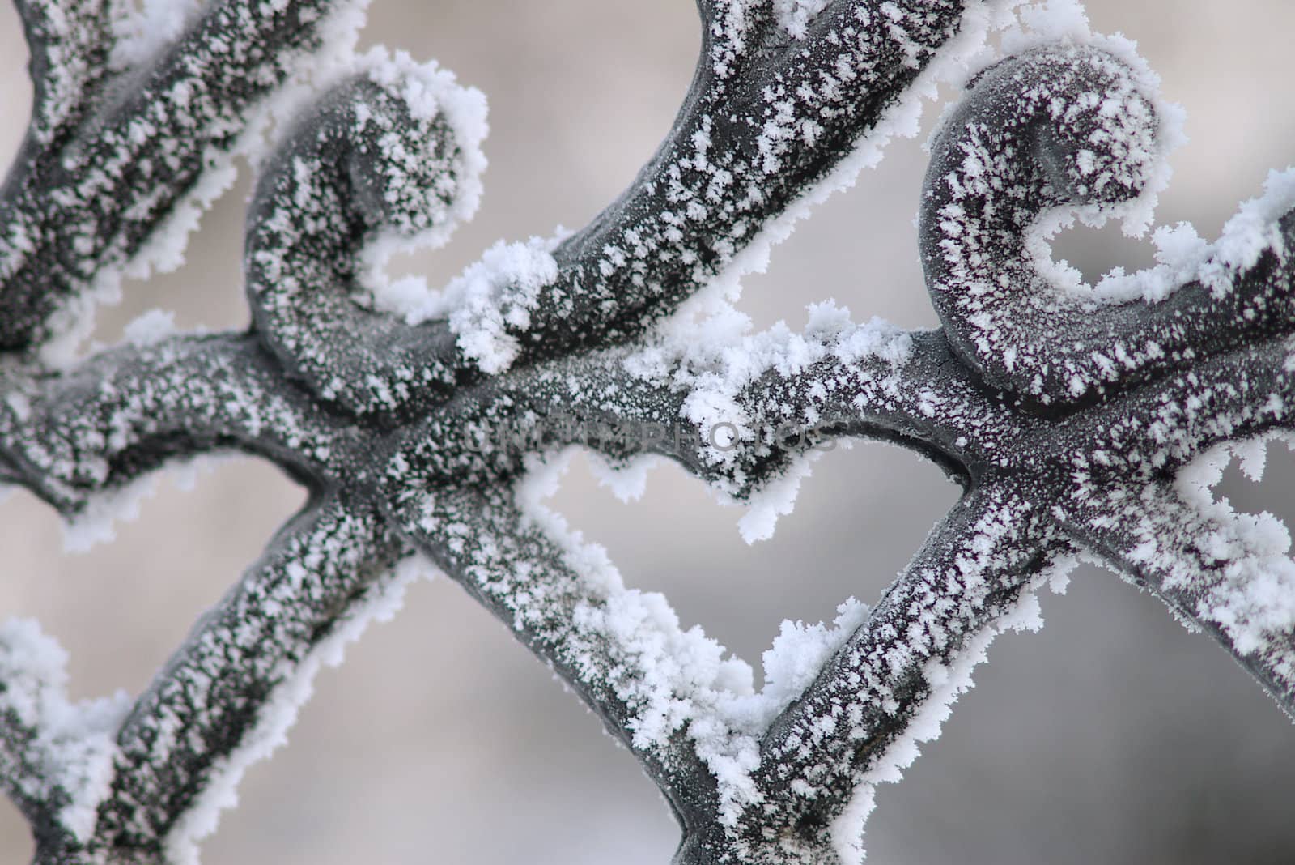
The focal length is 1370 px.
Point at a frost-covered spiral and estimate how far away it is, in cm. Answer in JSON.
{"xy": [354, 211], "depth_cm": 24.2}
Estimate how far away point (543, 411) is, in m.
0.23
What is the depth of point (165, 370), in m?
0.25
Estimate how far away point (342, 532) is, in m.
0.24
